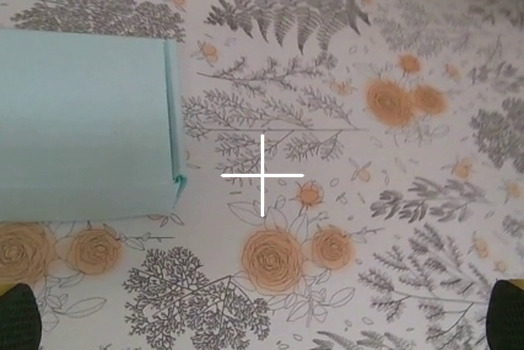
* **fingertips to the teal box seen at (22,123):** 20.4 cm
